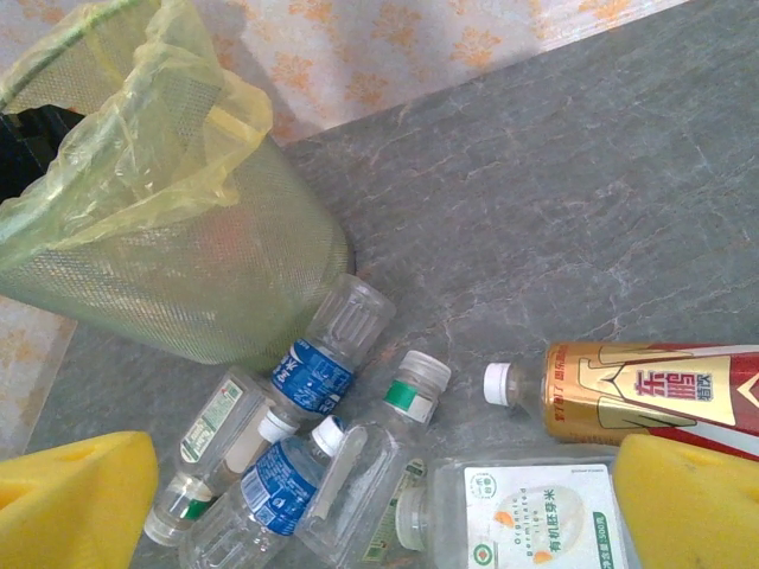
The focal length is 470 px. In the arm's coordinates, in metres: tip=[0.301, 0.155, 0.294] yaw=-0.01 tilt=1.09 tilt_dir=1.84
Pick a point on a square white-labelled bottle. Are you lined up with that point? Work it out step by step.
Square white-labelled bottle: pixel (522, 511)
Spot straight below the gripper: (570, 529)
Gap right in the picture ≈ -0.026 m
Gap up in the picture ≈ 0.011 m
Picture right, in the arm's axes = (cos(yaw), sin(yaw)) = (cos(-0.01), sin(-0.01)) = (1.000, -0.010)
Picture up, in the arm's axes = (-sin(yaw), cos(yaw)) = (0.010, 1.000)
Move = gap right × picture right + gap up × picture up = -0.026 × (1.000, -0.010) + 0.011 × (0.010, 1.000) = (-0.026, 0.011) m
Target = tip + move = (0.301, 0.155) + (-0.026, 0.011) = (0.275, 0.166) m
Length of the move = √((-0.026)² + 0.011²) = 0.028 m
Lined up (within 0.02 m)? 0.028 ≥ 0.02, so no
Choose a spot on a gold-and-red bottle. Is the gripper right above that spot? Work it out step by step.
Gold-and-red bottle: pixel (652, 390)
Spot straight below the gripper: (570, 529)
Gap right in the picture ≈ 0.061 m
Gap up in the picture ≈ 0.069 m
Picture right, in the arm's axes = (cos(yaw), sin(yaw)) = (cos(-0.01), sin(-0.01)) = (1.000, -0.010)
Picture up, in the arm's axes = (-sin(yaw), cos(yaw)) = (0.010, 1.000)
Move = gap right × picture right + gap up × picture up = 0.061 × (1.000, -0.010) + 0.069 × (0.010, 1.000) = (0.062, 0.068) m
Target = tip + move = (0.301, 0.155) + (0.062, 0.068) = (0.363, 0.223) m
Length of the move = √(0.062² + 0.068²) = 0.092 m
Lined up (within 0.02 m)? 0.092 ≥ 0.02, so no
